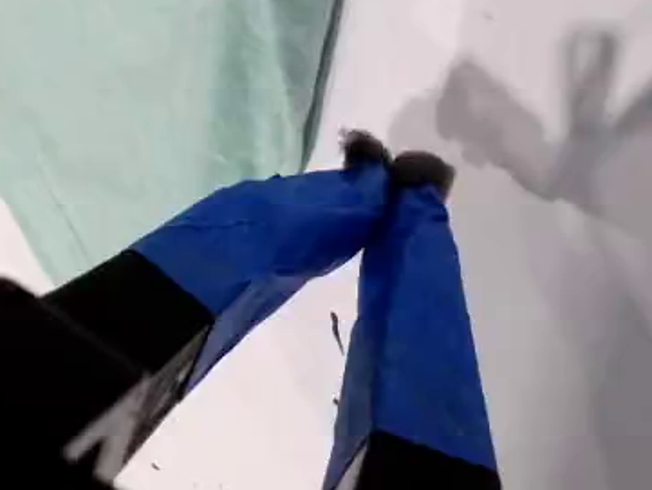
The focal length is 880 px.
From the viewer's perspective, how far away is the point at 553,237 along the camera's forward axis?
0.175 m

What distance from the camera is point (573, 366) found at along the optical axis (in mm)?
180

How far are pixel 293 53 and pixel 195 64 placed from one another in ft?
0.122

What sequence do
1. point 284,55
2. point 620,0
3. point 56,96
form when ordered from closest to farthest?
1. point 620,0
2. point 284,55
3. point 56,96

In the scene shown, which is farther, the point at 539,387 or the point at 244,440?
the point at 244,440

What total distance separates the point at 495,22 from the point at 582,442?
88 mm

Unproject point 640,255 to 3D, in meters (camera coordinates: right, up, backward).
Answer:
(0.058, -0.002, -0.162)

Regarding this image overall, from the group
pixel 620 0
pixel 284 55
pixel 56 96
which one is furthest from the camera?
pixel 56 96

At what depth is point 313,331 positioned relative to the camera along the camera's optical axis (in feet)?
0.777

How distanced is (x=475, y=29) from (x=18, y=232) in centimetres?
23.0

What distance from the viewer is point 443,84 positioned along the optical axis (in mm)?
183

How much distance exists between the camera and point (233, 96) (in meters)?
0.224

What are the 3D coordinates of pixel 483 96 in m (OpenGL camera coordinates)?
(0.031, 0.030, -0.176)

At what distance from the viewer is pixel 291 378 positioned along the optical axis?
25.0cm

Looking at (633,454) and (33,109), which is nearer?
(633,454)

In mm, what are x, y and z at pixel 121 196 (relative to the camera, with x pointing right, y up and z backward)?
(-63, 15, -280)

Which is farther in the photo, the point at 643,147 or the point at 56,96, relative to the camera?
the point at 56,96

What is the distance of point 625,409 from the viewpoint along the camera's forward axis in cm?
17.3

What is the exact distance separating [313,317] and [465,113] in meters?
0.078

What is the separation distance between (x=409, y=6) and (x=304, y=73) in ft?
0.110

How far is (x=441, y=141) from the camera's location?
187 mm

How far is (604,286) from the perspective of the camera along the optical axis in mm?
169
